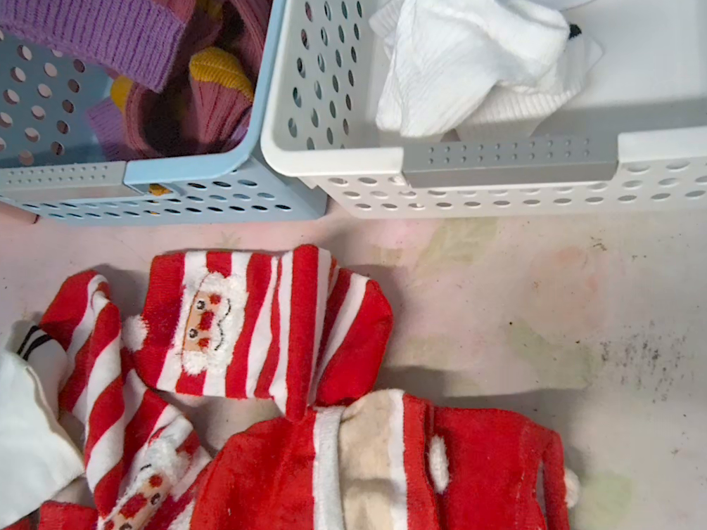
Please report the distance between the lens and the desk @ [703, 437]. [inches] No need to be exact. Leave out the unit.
7
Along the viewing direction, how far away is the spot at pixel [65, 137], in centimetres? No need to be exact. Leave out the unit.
37
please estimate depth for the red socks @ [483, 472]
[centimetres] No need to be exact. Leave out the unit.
21
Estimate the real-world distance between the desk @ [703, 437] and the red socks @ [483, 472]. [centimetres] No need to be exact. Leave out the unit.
10
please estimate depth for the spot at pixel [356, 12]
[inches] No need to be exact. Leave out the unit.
12
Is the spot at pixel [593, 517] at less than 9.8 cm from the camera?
nope
